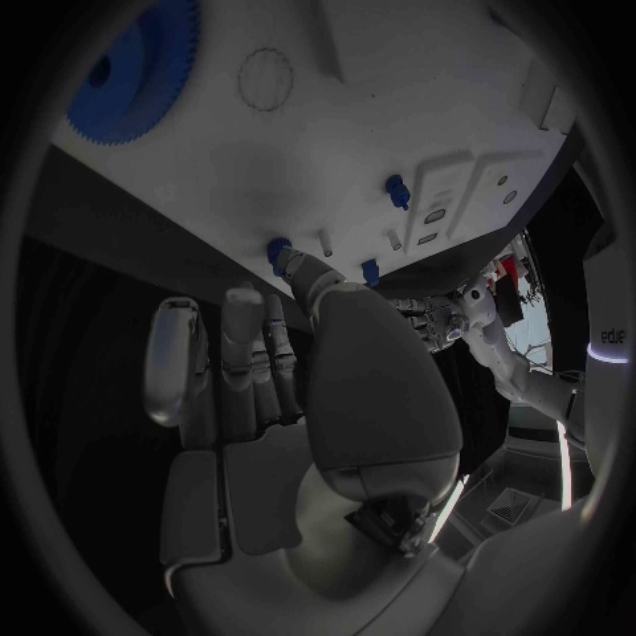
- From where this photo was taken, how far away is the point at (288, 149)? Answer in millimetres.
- 78 mm
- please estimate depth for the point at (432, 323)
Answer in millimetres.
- 284 mm
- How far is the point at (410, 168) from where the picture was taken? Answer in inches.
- 4.0 in
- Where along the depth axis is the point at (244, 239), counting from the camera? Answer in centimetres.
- 12.6 cm
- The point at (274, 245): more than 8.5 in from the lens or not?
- no
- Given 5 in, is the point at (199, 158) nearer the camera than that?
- yes
